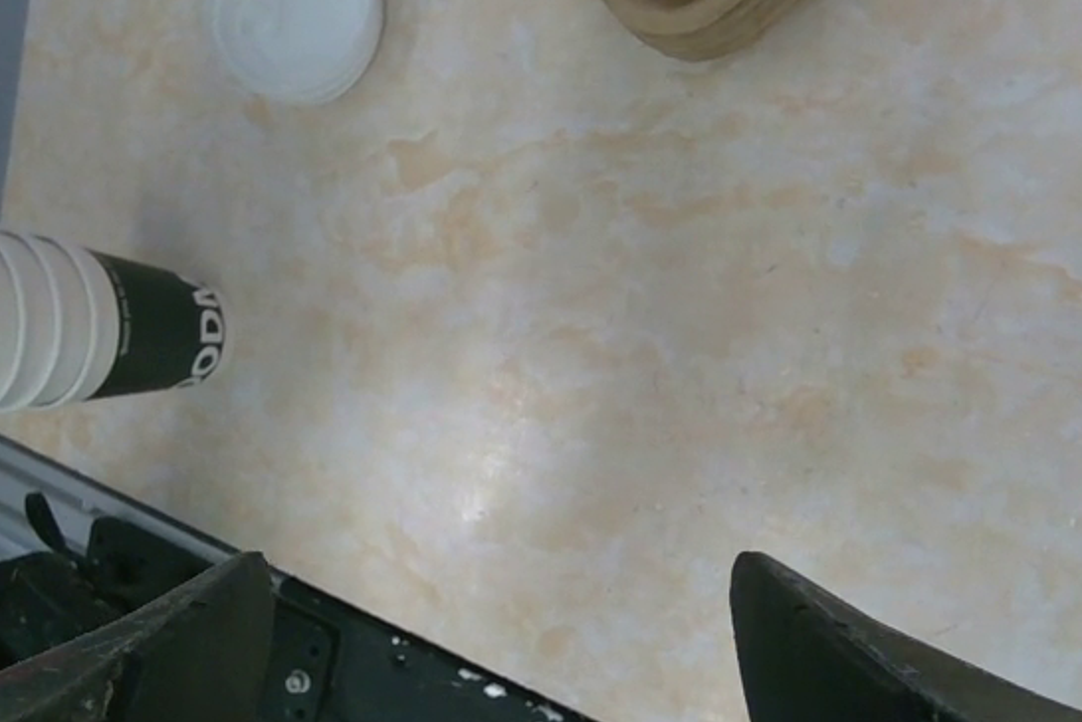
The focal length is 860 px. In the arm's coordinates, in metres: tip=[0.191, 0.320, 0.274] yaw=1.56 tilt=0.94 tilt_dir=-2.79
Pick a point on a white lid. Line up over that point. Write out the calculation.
White lid: pixel (292, 14)
Spot straight below the gripper: (764, 487)
Offset right in the image ≈ -0.235 m
Offset up in the image ≈ 0.241 m
Image right, in the arm's axes = (cos(yaw), sin(yaw)) = (cos(1.56), sin(1.56)) = (0.011, 1.000)
Image up, in the arm's axes = (-sin(yaw), cos(yaw)) = (-1.000, 0.011)
Move = offset right × image right + offset up × image up = -0.235 × (0.011, 1.000) + 0.241 × (-1.000, 0.011) = (-0.244, -0.232) m
Target = tip + move = (0.191, 0.320) + (-0.244, -0.232) = (-0.053, 0.088) m
Length of the move = √((-0.244)² + (-0.232)²) = 0.337 m
Lined up already (within 0.02 m)? 0.337 ≥ 0.02, so no
